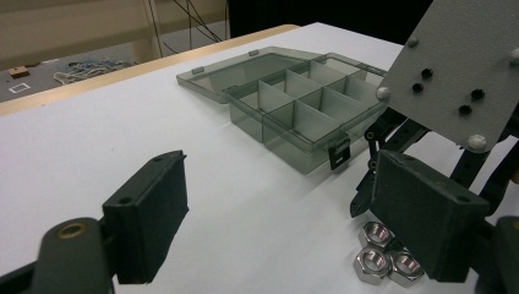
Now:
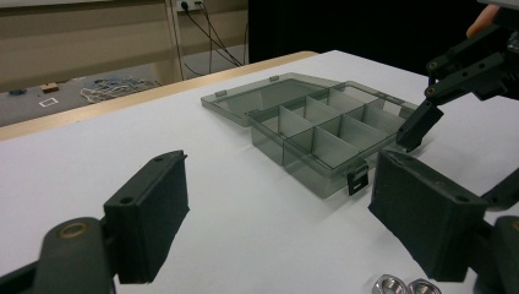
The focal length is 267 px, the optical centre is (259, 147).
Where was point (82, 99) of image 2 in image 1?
[56, 84]
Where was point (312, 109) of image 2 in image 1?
[293, 83]
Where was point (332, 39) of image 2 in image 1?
[315, 12]
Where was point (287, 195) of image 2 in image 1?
[267, 172]
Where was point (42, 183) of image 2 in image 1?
[4, 172]
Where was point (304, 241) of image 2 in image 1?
[285, 219]
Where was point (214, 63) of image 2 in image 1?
[195, 40]
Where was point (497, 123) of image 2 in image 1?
hidden
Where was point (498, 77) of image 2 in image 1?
moved
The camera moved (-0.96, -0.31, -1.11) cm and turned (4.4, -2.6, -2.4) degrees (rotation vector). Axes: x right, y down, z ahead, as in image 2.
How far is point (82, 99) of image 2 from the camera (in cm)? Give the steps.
In image 1: (56, 84)
Lens distortion: small
Without the rotation = (56, 84) rotated by (-4.4, 2.6, 2.4) degrees = (80, 99)
Disparity in x = 80 − 82 = -2 px, too small to triangulate
Depth by eye ≈ 194.6 cm
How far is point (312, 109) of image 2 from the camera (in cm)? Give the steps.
In image 1: (293, 83)
Lens distortion: small
Without the rotation = (293, 83) rotated by (-4.4, 2.6, 2.4) degrees = (307, 106)
Disparity in x = 307 − 312 = -5 px, too small to triangulate
Depth by eye ≈ 36.6 cm
